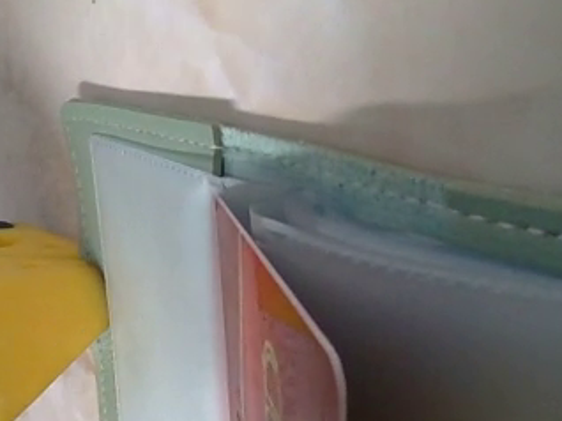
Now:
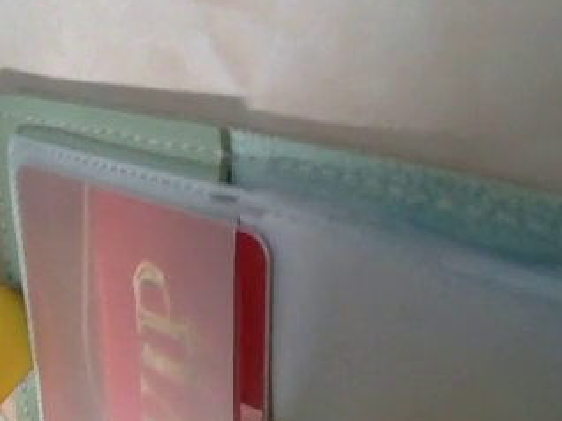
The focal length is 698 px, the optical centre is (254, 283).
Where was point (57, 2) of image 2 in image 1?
[120, 27]
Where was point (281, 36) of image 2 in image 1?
[265, 57]
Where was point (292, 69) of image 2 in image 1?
[274, 84]
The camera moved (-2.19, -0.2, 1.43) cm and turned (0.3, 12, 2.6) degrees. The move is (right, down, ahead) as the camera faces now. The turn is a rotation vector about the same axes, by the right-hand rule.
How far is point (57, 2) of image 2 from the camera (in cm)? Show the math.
Match in image 1: (120, 27)
Lens distortion: small
Without the rotation = (120, 27) rotated by (-0.3, -12, -2.6) degrees = (-52, 24)
Shift in x = -52 - 57 = -109 px
Pixels from centre = -52 - 254 = -306 px
Depth = (focal length * move right - pixels from centre * move ahead) / shift = (698 * (-2.19) - (-306) * 1.43) / (-109) = (-1528.62 - (-437.58)) / (-109) = -1091.04 / (-109) = 10.0 cm
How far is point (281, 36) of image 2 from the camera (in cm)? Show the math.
Match in image 1: (265, 57)
Lens distortion: small
Without the rotation = (265, 57) rotated by (-0.3, -12, -2.6) degrees = (107, 60)
Shift in x = 107 - 281 = -174 px
Pixels from centre = 107 - 254 = -147 px
Depth = (focal length * move right - pixels from centre * move ahead) / shift = (698 * (-2.19) - (-147) * 1.43) / (-174) = (-1528.62 - (-210.21)) / (-174) = -1318.41 / (-174) = 7.6 cm
